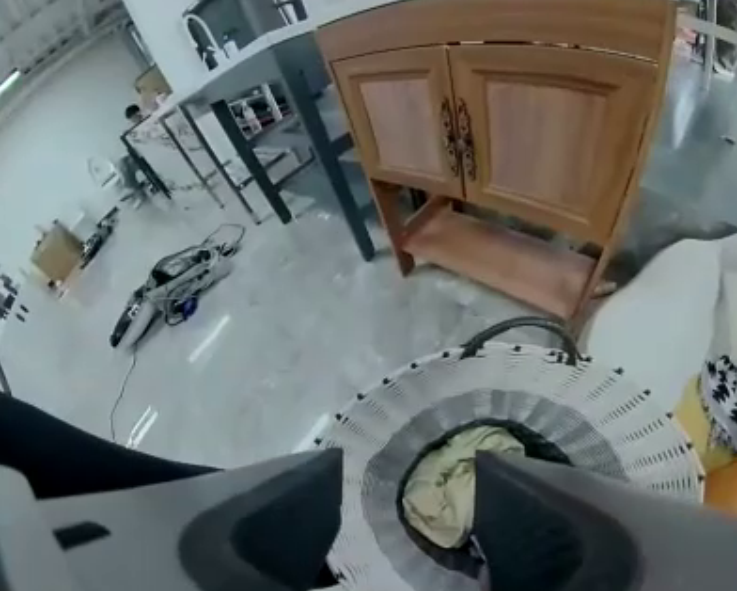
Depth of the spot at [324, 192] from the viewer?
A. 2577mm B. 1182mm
B. 1182mm
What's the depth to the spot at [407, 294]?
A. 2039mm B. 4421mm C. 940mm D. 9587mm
C. 940mm
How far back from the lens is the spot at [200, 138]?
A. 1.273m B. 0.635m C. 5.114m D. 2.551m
A. 1.273m
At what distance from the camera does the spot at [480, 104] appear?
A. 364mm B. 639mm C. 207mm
A. 364mm
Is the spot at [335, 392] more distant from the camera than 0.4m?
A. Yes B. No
A. Yes
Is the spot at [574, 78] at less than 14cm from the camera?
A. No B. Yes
A. No
